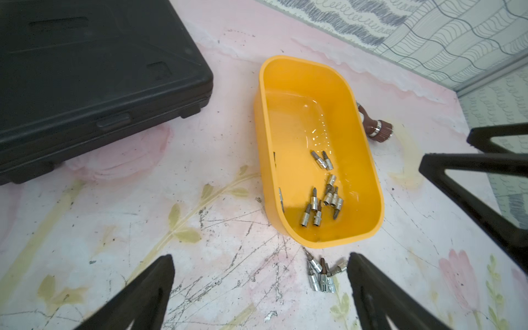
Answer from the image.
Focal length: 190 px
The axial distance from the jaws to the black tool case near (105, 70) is 13.1 cm.
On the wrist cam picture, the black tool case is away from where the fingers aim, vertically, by 8.0 cm up.
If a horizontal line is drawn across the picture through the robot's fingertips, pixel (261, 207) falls above it.
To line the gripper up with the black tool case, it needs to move 14.8 cm left.
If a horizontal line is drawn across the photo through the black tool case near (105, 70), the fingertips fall below it.
